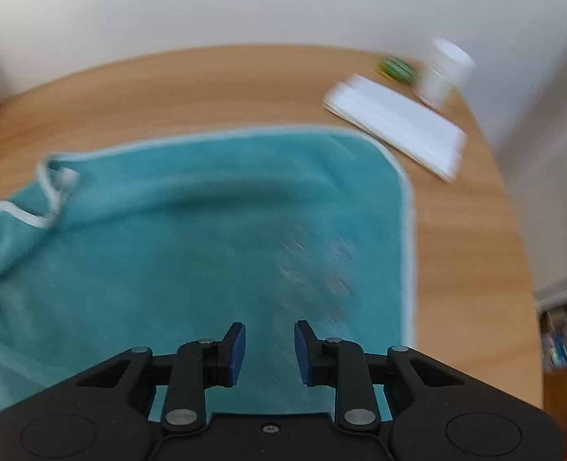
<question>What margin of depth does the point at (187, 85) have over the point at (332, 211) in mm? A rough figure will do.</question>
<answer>Close to 56 mm.</answer>
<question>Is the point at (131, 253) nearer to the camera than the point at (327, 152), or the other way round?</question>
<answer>That would be the point at (131, 253).</answer>
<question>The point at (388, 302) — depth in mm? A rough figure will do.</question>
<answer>Depth: 182 mm.</answer>
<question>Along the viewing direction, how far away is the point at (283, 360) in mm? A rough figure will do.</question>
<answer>Roughly 162 mm from the viewpoint.</answer>
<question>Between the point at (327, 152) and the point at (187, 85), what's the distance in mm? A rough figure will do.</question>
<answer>152 mm or so.</answer>
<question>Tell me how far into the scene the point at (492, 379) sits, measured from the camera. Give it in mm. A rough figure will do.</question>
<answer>It's about 164 mm away.</answer>
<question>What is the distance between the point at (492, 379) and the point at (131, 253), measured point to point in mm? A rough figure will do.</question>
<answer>roughly 271 mm</answer>
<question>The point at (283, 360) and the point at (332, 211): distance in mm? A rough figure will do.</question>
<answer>About 102 mm, straight-line.</answer>
